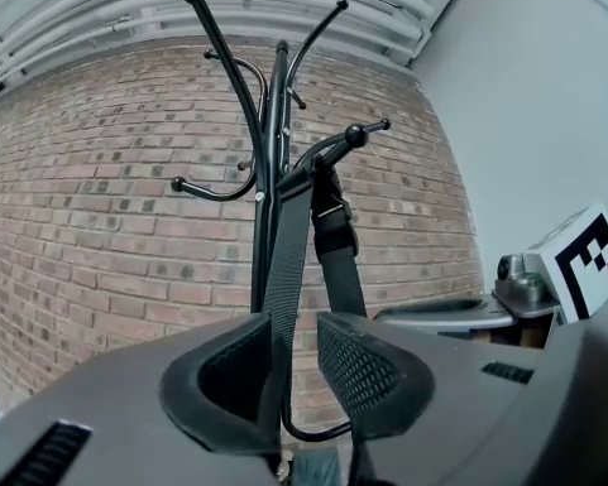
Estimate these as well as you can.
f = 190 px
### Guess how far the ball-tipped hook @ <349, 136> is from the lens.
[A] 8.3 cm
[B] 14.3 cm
[B] 14.3 cm

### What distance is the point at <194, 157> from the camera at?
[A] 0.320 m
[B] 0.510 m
[B] 0.510 m

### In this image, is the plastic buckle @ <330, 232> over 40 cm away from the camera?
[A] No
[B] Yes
[A] No

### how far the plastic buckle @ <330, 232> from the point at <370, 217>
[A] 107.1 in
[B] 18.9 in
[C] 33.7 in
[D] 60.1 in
[B] 18.9 in

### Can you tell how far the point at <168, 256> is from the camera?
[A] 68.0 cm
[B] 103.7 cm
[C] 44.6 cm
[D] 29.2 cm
[C] 44.6 cm

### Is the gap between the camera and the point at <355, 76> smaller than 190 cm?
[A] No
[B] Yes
[B] Yes

